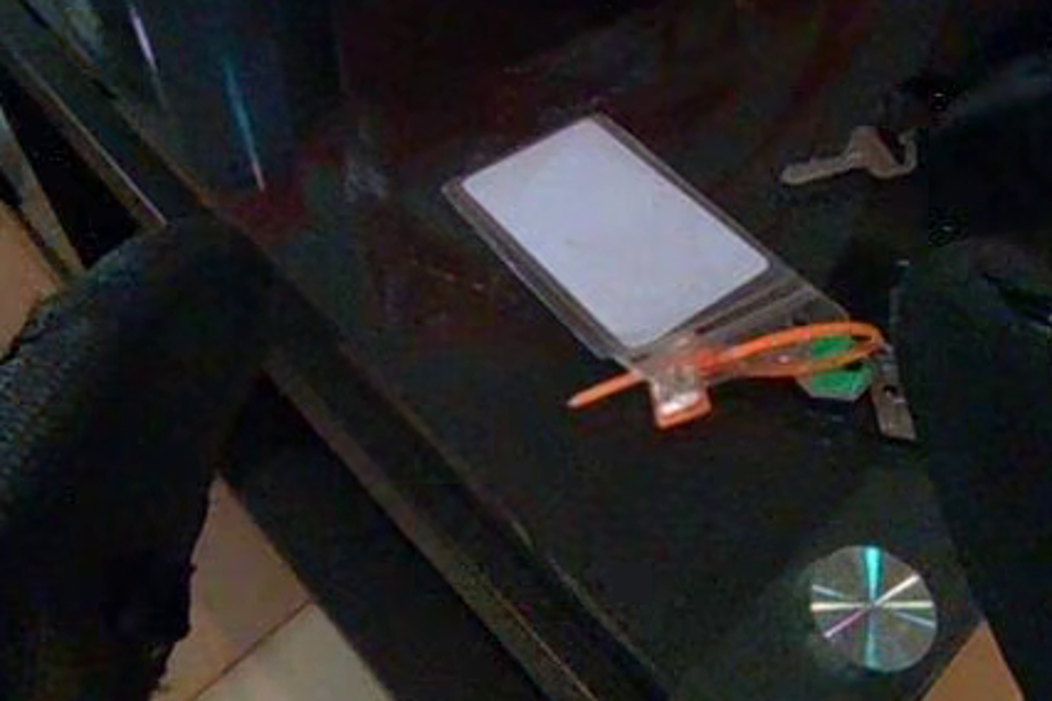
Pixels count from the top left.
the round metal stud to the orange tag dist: 0.07 m
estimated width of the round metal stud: 0.03 m
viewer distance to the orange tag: 0.26 m
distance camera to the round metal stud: 0.23 m
